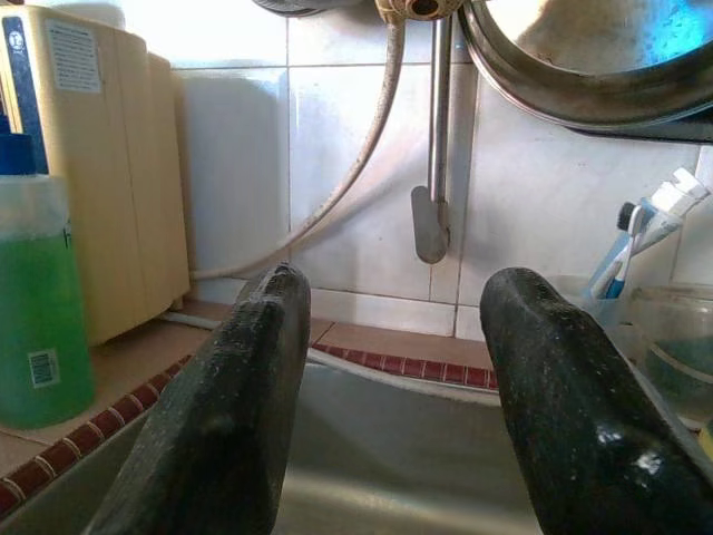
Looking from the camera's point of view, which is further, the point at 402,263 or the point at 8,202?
the point at 402,263

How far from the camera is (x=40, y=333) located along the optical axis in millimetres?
297

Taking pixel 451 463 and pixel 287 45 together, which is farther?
pixel 287 45

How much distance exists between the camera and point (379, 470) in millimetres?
436

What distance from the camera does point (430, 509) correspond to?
42.1cm

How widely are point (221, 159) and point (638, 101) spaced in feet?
1.330

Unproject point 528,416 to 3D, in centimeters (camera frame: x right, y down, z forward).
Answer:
(2.9, 2.6, 7.6)

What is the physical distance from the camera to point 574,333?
69mm

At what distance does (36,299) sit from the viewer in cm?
29.2

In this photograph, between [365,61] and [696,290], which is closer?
[696,290]

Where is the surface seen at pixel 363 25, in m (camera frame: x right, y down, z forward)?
(0.008, -0.231, 0.437)

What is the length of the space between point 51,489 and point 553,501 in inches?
12.53

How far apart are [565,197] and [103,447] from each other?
431 mm

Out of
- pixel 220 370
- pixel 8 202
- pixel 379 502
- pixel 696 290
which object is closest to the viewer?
pixel 220 370

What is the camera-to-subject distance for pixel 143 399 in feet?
1.171

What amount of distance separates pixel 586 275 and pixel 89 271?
44.5 cm

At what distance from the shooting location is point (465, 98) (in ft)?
1.386

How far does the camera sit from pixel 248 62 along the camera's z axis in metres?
0.479

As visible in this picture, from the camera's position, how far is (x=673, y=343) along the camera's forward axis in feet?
1.078

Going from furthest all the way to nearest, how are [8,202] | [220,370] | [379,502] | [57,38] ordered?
[379,502], [57,38], [8,202], [220,370]

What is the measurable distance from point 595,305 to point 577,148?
0.144 m

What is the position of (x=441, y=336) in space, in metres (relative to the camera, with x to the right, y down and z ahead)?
(0.092, 0.079, 0.483)

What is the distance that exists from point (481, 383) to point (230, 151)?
36.0 cm
